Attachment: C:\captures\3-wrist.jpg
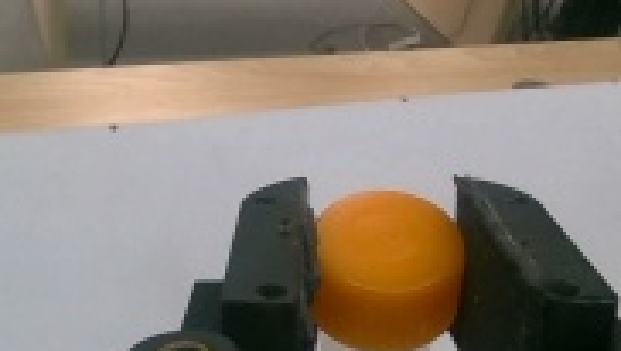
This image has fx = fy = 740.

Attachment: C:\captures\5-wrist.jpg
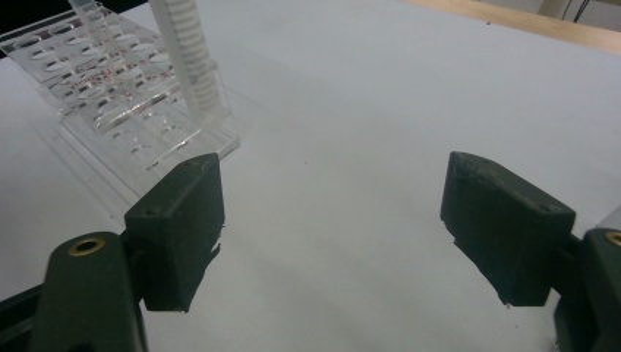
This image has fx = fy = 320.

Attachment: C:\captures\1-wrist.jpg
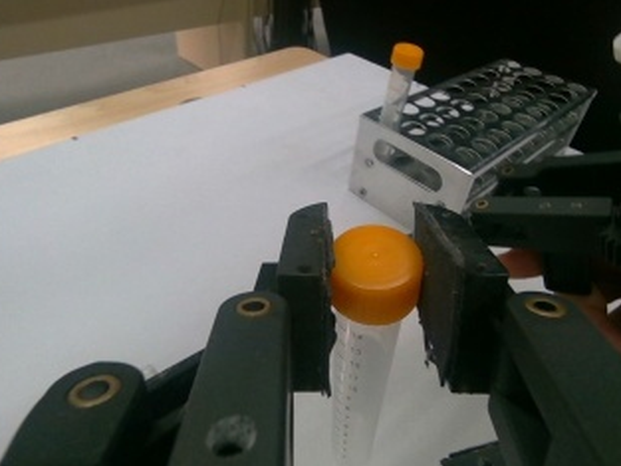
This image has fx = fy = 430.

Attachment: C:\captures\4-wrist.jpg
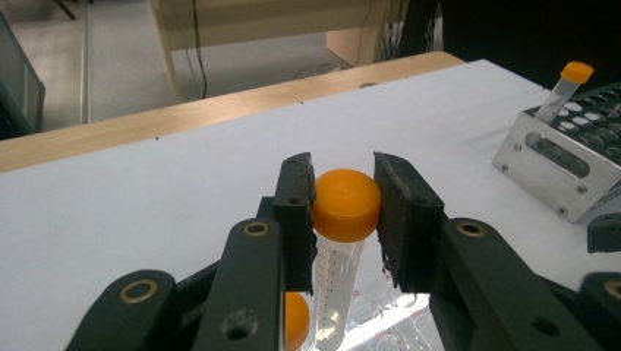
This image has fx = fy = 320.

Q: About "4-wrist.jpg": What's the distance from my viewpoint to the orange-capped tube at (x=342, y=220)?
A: About 3.6 inches
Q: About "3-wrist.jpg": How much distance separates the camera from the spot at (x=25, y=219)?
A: About 14.2 inches
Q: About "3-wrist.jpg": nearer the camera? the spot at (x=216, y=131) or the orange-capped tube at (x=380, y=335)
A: The orange-capped tube at (x=380, y=335)
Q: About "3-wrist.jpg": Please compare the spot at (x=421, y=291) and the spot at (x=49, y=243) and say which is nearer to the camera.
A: The spot at (x=421, y=291)
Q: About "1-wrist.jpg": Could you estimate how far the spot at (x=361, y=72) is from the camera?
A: About 23.0 inches
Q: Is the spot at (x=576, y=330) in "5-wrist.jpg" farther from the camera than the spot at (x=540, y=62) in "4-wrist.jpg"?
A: Nope
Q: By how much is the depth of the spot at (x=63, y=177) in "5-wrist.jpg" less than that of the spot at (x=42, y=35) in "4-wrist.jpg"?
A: 82.6 inches
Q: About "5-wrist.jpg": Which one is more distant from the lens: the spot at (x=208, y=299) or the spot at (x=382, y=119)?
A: The spot at (x=382, y=119)
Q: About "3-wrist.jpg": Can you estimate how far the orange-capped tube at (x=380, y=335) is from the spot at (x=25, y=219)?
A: About 11.9 inches
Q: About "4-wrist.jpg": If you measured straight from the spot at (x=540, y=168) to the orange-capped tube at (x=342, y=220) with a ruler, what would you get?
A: About 13.0 inches
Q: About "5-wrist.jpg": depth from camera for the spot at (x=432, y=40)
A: About 13.3 inches
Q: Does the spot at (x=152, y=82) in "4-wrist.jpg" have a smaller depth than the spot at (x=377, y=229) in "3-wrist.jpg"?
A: Nope
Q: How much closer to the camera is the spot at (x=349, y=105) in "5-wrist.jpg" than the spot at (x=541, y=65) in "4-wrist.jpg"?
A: 31.7 inches
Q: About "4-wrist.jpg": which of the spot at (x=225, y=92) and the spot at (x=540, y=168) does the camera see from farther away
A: The spot at (x=225, y=92)
